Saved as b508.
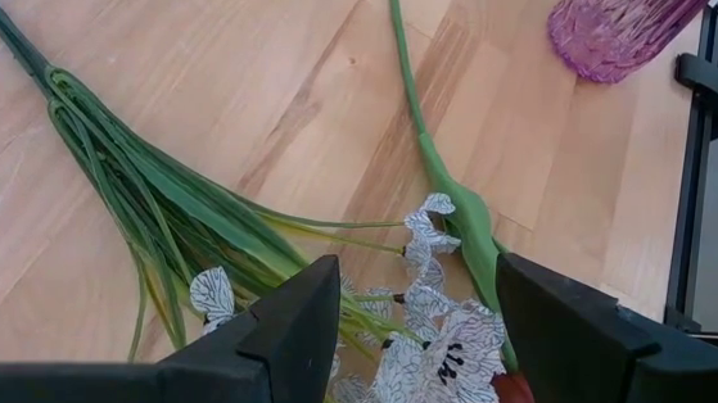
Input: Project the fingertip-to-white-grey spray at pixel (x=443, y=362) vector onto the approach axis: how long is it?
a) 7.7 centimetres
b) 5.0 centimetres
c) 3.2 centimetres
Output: c)
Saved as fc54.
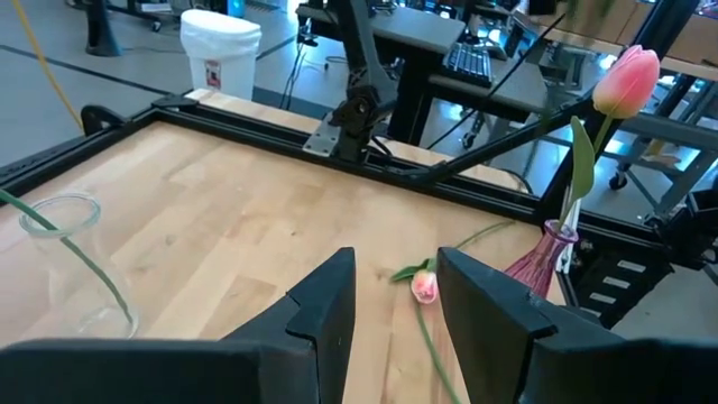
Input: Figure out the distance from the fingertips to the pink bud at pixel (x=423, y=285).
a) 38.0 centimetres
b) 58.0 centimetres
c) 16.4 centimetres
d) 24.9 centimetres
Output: a)
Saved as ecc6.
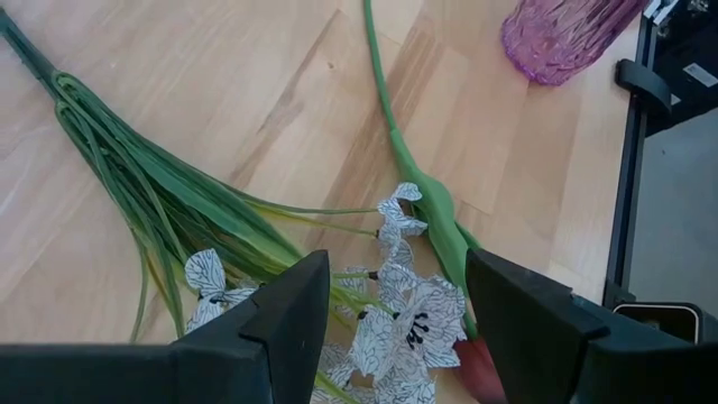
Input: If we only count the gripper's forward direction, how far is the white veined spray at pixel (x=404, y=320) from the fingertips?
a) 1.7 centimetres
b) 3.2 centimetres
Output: b)
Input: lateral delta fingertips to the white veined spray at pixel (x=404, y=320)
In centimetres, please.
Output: 0.8 centimetres right
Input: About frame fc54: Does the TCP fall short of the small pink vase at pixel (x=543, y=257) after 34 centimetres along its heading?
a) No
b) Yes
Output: a)
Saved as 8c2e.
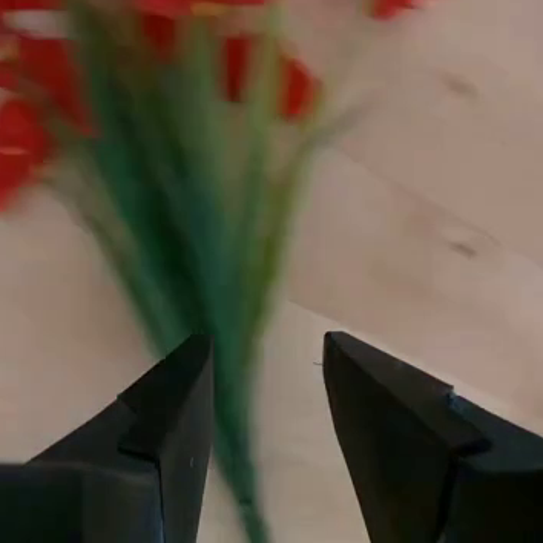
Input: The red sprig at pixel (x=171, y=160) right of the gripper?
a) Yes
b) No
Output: b)
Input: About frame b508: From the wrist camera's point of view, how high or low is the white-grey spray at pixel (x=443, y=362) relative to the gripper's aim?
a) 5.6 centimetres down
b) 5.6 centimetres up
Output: a)
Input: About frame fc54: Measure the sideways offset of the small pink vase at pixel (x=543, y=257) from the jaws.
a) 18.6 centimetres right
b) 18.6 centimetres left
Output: a)
